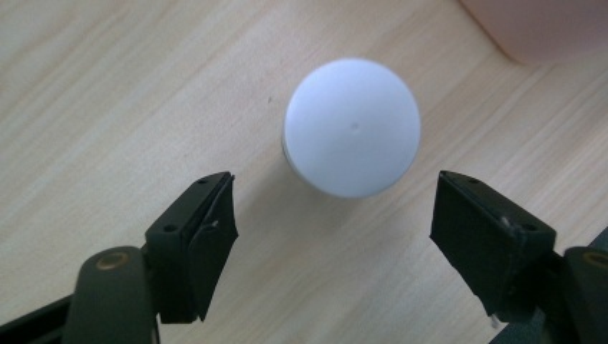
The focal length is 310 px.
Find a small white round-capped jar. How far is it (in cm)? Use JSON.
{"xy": [352, 135], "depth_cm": 8.7}
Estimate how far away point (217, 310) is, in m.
0.144
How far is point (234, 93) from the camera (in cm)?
13.9
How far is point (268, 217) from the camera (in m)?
0.144
